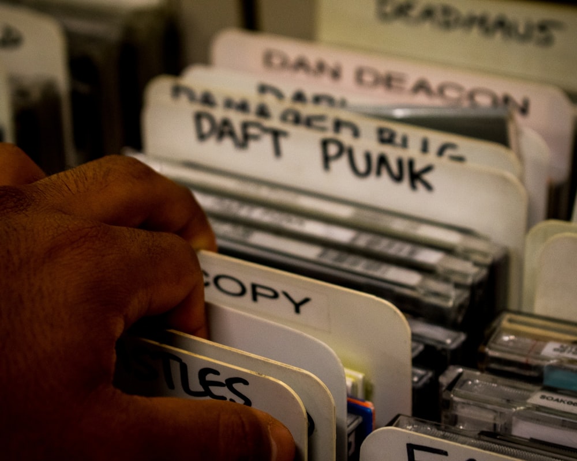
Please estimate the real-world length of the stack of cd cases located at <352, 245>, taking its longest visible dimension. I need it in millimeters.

130 millimeters.

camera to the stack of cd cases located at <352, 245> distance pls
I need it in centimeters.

40.8 centimeters.

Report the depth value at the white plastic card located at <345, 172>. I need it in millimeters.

431 millimeters.

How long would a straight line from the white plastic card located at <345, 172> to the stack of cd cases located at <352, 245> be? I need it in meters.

0.035 meters.

